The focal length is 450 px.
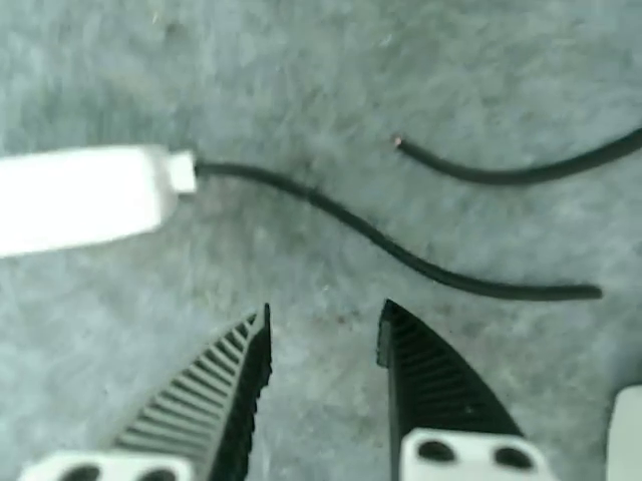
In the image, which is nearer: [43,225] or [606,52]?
[43,225]

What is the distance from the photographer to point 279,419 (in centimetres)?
15.0

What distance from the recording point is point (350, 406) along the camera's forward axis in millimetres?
150

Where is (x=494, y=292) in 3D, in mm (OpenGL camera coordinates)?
(55, -16, -142)

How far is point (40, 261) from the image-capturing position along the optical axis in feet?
0.439

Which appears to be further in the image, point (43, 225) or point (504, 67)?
point (504, 67)

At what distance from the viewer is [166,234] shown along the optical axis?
0.134m

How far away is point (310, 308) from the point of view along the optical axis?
0.142 meters

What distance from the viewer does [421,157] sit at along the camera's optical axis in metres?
0.133

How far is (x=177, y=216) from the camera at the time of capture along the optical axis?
0.436ft

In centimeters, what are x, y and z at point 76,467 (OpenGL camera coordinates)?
(-3.8, -3.5, -7.1)

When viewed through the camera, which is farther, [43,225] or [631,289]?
[631,289]

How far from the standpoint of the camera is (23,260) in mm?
134

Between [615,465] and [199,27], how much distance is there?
0.189 m

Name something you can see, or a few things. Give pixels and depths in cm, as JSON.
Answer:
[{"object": "white block", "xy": [81, 200], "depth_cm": 10.4}]

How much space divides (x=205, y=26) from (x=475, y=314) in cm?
11.7

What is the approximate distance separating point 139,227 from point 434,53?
0.301 ft

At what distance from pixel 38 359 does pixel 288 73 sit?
0.378 feet
